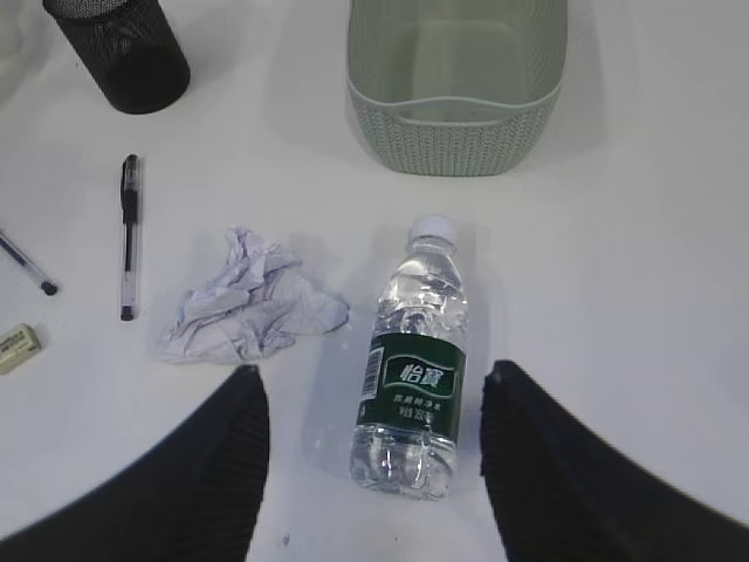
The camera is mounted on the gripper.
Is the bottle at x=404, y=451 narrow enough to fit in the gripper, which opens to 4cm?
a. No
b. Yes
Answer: a.
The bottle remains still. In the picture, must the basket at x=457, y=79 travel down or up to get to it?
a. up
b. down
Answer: b.
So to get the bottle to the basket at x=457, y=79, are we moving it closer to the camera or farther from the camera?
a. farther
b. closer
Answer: a.
